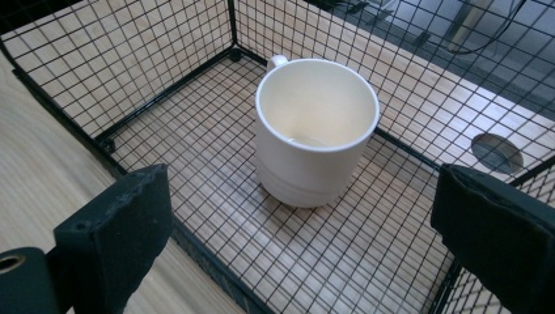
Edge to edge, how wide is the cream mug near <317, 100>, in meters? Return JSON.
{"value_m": 0.07}
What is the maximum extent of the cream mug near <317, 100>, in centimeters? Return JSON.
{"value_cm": 11}
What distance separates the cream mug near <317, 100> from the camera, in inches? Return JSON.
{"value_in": 9}
